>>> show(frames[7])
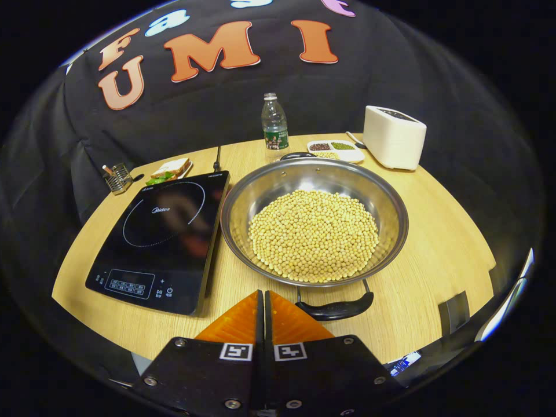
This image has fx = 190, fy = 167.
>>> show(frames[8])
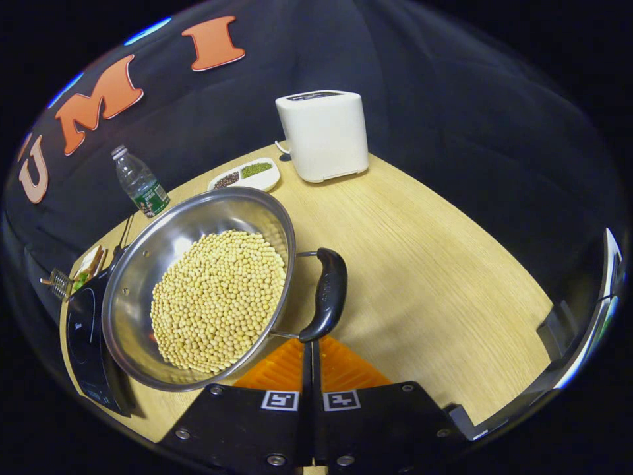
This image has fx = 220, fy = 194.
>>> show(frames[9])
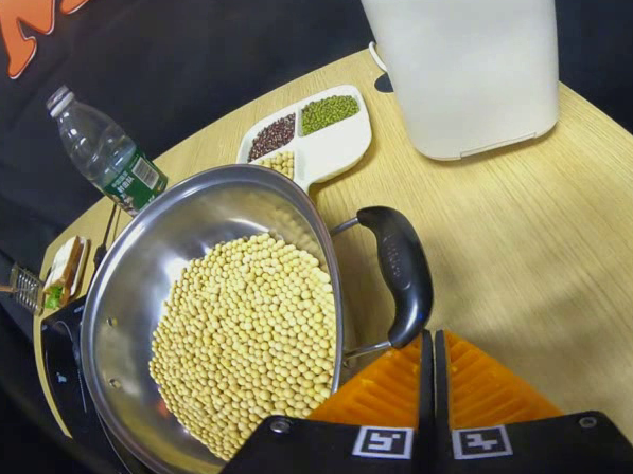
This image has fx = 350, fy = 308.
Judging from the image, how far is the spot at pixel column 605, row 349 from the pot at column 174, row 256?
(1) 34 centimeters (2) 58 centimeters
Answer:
(1) 34 centimeters
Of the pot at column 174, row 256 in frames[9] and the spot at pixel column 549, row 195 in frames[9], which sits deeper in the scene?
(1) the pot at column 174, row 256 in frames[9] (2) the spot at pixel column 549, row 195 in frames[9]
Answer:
(1) the pot at column 174, row 256 in frames[9]
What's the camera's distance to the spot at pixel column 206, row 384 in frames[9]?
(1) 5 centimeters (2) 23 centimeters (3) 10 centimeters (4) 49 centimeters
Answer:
(2) 23 centimeters
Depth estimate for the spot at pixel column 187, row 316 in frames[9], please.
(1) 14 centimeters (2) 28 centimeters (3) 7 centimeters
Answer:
(2) 28 centimeters
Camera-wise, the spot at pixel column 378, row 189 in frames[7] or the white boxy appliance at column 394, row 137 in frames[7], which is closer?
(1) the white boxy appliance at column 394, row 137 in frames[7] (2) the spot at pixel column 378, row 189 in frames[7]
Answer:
(2) the spot at pixel column 378, row 189 in frames[7]
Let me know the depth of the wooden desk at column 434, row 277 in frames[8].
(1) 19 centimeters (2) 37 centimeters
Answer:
(1) 19 centimeters
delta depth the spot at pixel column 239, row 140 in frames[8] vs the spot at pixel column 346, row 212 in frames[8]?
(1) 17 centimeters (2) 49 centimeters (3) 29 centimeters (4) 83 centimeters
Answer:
(3) 29 centimeters
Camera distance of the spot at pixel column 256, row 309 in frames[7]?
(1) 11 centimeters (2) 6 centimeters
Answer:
(1) 11 centimeters
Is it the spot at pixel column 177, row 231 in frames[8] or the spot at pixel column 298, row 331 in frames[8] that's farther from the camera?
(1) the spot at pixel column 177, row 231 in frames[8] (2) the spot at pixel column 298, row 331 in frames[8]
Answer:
(1) the spot at pixel column 177, row 231 in frames[8]
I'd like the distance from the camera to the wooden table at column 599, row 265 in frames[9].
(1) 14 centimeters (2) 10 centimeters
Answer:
(1) 14 centimeters
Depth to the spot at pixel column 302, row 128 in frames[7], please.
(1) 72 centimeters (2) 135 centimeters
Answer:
(1) 72 centimeters
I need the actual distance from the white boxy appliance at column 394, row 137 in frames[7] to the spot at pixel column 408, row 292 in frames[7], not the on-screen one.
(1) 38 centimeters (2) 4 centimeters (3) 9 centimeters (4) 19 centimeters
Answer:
(1) 38 centimeters
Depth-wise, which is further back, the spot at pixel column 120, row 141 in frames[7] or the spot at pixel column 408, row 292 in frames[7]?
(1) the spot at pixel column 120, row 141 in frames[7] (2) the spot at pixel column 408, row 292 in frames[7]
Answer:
(1) the spot at pixel column 120, row 141 in frames[7]
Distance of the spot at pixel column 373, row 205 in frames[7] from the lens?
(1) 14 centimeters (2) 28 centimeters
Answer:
(2) 28 centimeters
